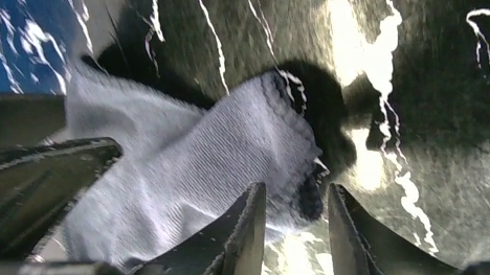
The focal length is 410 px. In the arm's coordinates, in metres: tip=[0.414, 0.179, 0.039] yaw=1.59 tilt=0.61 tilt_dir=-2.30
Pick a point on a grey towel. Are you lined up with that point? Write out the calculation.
Grey towel: pixel (190, 159)
Where the gripper would land if lowered straight down: (300, 188)
Gap right in the image ~ -0.051 m
Gap up in the image ~ 0.000 m
Image right, in the arm's axes = (cos(yaw), sin(yaw)) = (cos(1.59), sin(1.59)) = (-0.019, 1.000)
Image up, in the arm's axes = (-sin(yaw), cos(yaw)) = (-1.000, -0.019)
Move = gap right * image right + gap up * image up = -0.051 * (-0.019, 1.000) + 0.000 * (-1.000, -0.019) = (0.001, -0.051) m
Target = tip + move = (0.414, 0.179) + (0.001, -0.051) = (0.415, 0.128) m
Length of the move = sqrt(0.001**2 + (-0.051)**2) = 0.051 m
Lined up (within 0.02 m)? 0.051 >= 0.02, so no
